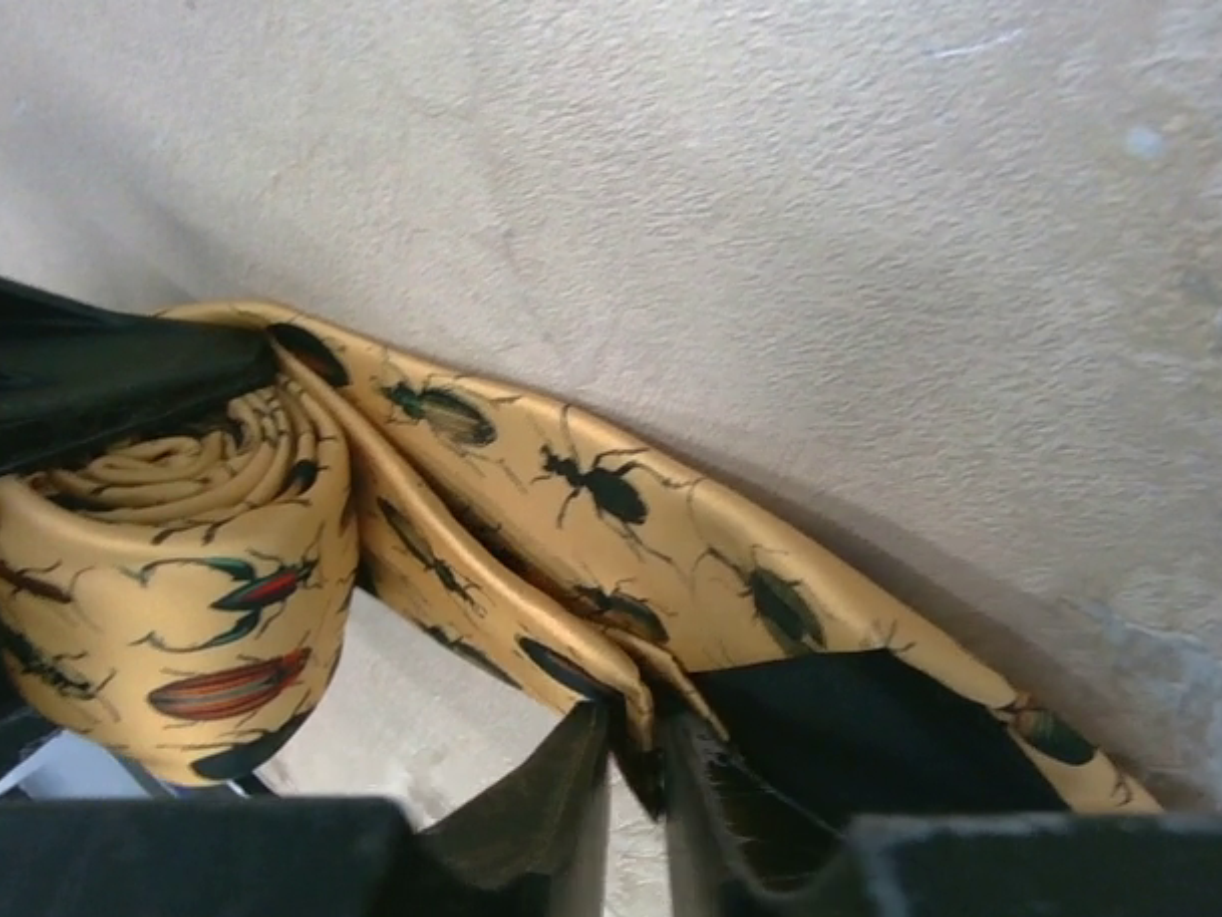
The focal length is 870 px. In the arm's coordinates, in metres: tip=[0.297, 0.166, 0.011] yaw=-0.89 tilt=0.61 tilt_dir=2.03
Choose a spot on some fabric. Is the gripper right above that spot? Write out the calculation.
Fabric: at (398, 476)
Spot straight below the gripper: (658, 678)
Offset right in the image ≈ -0.049 m
Offset up in the image ≈ 0.029 m
Image right, in the arm's axes = (cos(yaw), sin(yaw)) = (cos(-0.89), sin(-0.89)) = (0.629, -0.777)
Image up, in the arm's axes = (-sin(yaw), cos(yaw)) = (0.777, 0.629)
Move = offset right × image right + offset up × image up = -0.049 × (0.629, -0.777) + 0.029 × (0.777, 0.629) = (-0.008, 0.056) m
New position = tip + move = (0.297, 0.166) + (-0.008, 0.056) = (0.289, 0.222) m
Length of the move = √((-0.008)² + 0.056²) = 0.057 m
Lined up (within 0.02 m)? 0.057 ≥ 0.02, so no
